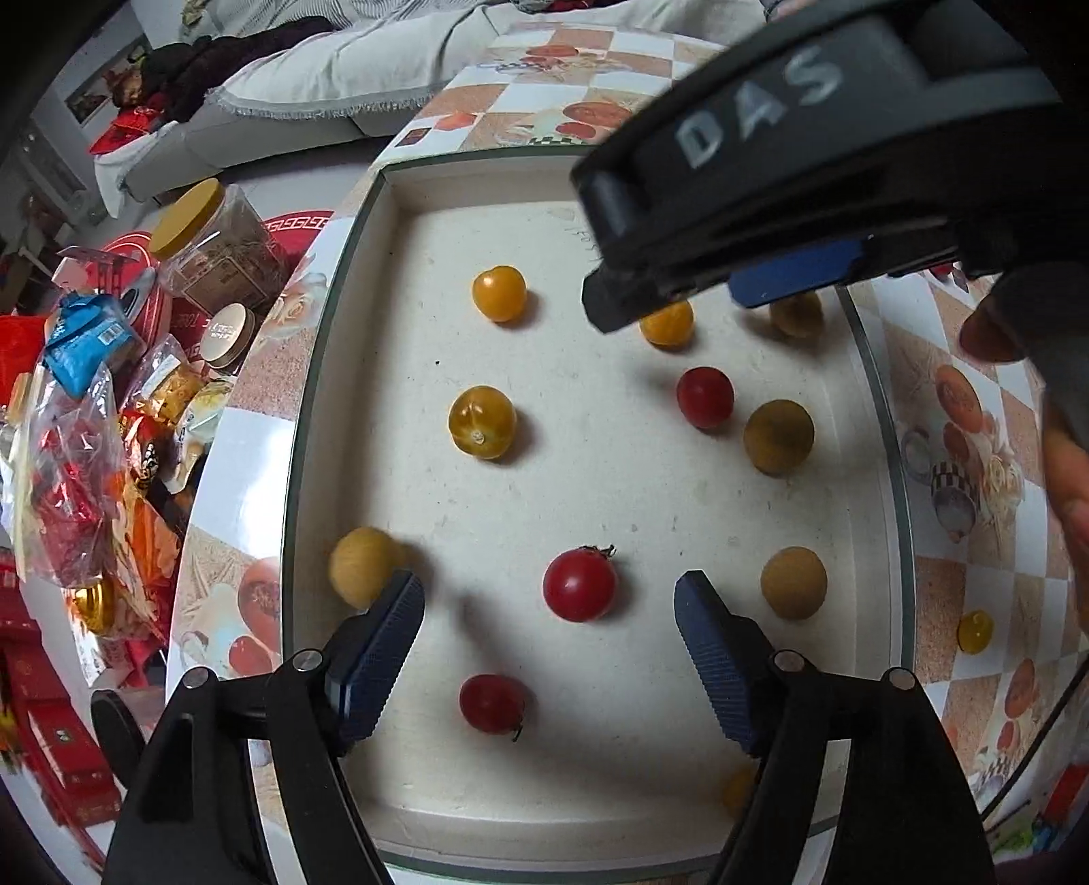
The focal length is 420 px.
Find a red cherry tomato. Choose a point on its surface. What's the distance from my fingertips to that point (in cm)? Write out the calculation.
Where the fingertips would meet: pixel (547, 574), depth: about 13.1 cm
Red cherry tomato: pixel (580, 578), depth: about 11.8 cm
Forward = object depth - fingertip depth = 11.8 - 13.1 = -1.3 cm
Right of the fingertips: about 0.9 cm
Down from the fingertips: about -0.2 cm
Straight-line distance = sqrt(forward^2 + right^2 + down^2) = sqrt((-1.3)^2 + 0.9^2 + (-0.2)^2) = 1.6 cm
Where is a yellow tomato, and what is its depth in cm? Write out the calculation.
Pixel: (482, 422)
Opposite edges: (469, 453), (496, 389)
Size in pixels = sqrt((496 - 469)^2 + (453 - 389)^2) = 69 px
Actual size: about 2.3 cm
Distance = focal length * actual size / size in pixels = 420 * 2.3 / 69 = 14.0 cm
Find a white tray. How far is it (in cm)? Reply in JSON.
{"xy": [621, 760], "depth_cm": 11.8}
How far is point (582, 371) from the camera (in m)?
0.16
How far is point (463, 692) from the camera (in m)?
0.11
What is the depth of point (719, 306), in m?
0.16
